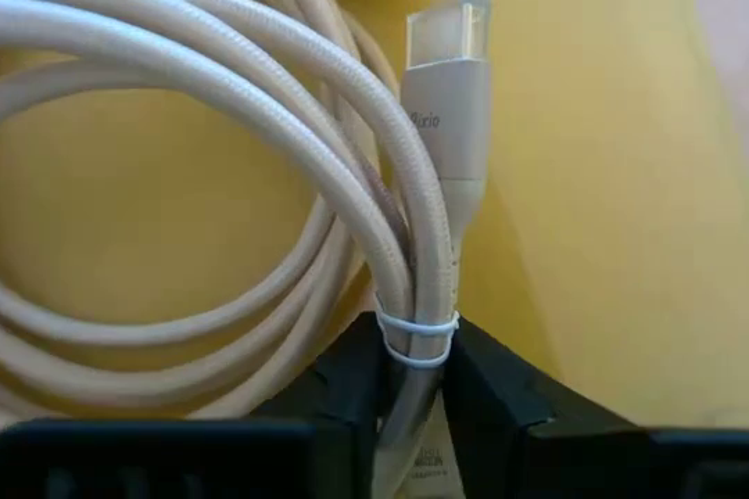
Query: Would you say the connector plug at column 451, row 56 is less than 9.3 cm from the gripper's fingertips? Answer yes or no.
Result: Yes
